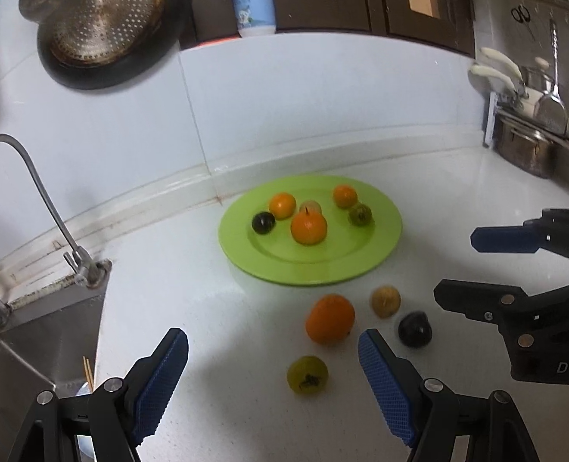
Q: Along the viewing direction, how far away is the surface at column 158, row 53?
A: 26.5 cm
Q: Give an estimate of the distance between the surface at column 164, row 151 and the surface at column 161, row 146.
A: 1.0 cm
Q: Ranking the surface at column 164, row 151 and the surface at column 346, row 385 by distance from the camera, which comes out farther?
A: the surface at column 164, row 151
Q: How far off is the surface at column 377, row 242 from whoever took this picture?
A: 27.2 cm
Q: What's the distance to the surface at column 161, row 146 from the camera position?
A: 35.4 cm
